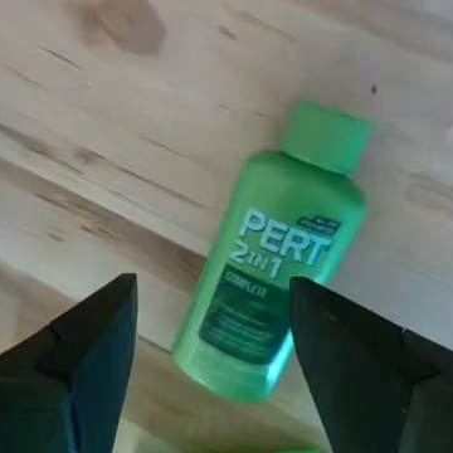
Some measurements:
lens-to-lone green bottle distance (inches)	4.7
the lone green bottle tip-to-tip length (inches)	3.7
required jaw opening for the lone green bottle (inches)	1.4
